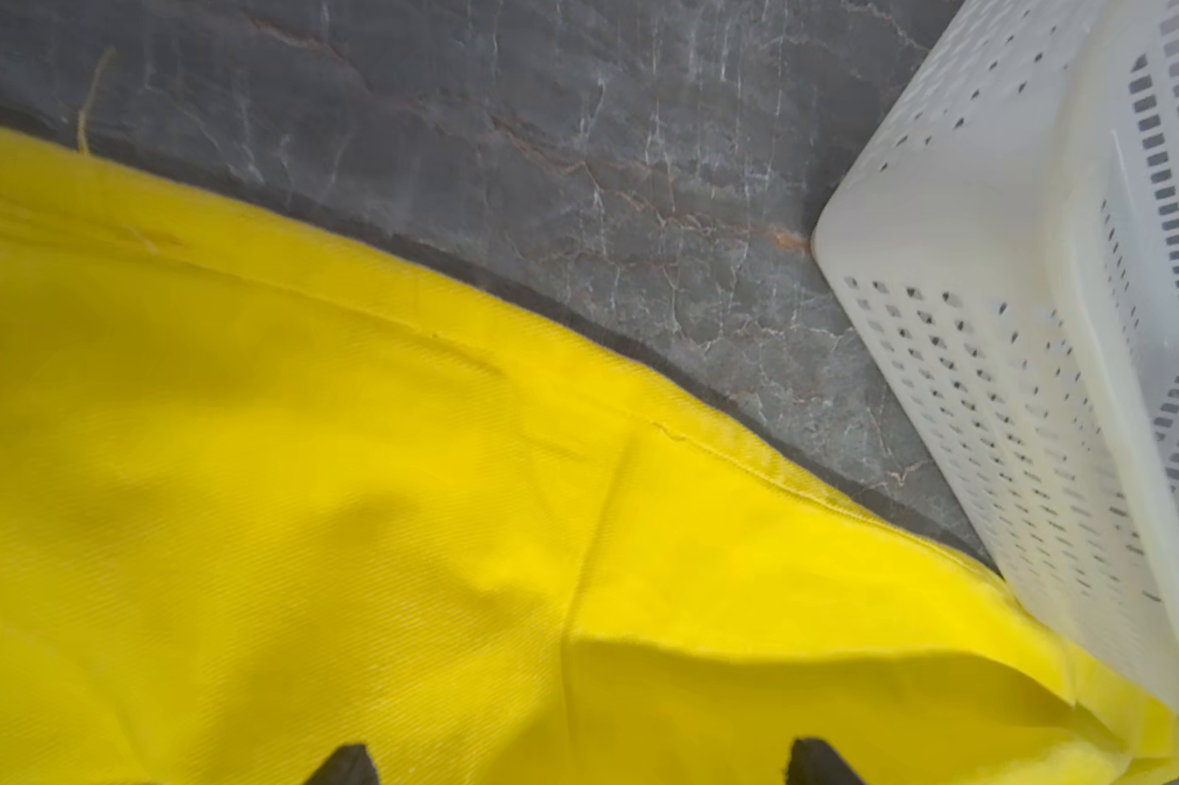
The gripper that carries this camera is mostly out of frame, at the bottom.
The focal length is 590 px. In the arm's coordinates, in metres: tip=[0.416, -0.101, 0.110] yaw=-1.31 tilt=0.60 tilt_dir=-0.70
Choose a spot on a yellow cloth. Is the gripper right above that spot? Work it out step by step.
Yellow cloth: at (180, 500)
Where the gripper would land: (427, 603)
Error right in the image ≈ -0.057 m
Error up in the image ≈ 0.032 m
Image right, in the arm's axes = (cos(yaw), sin(yaw)) = (cos(-1.31), sin(-1.31)) = (0.258, -0.966)
Image up, in the arm's axes = (-sin(yaw), cos(yaw)) = (0.966, 0.258)
Move = error right × image right + error up × image up = -0.057 × (0.258, -0.966) + 0.032 × (0.966, 0.258) = (0.016, 0.063) m
Goal = tip + move = (0.416, -0.101) + (0.016, 0.063) = (0.432, -0.038) m
Length of the move = √(0.016² + 0.063²) = 0.065 m
Lined up (within 0.02 m)? 0.065 ≥ 0.02, so no
